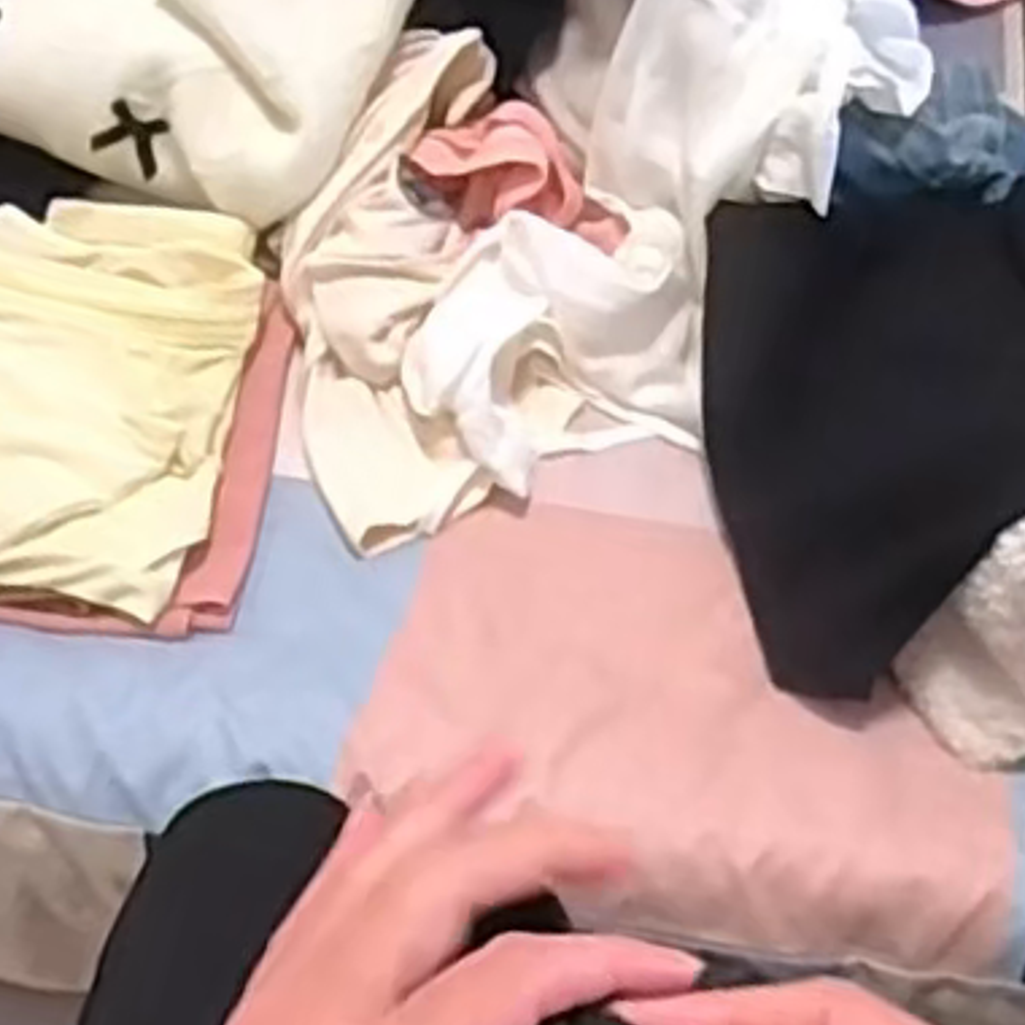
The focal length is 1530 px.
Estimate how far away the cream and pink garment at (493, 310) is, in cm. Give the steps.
Endpoints: (418, 31), (418, 538)
Real size ≈ 29.3 cm
Apparent size = 538 − 31 = 507 px
Distance = focal length × real size ÷ apparent size = 1530 × 29.3 ÷ 507 = 88.4 cm
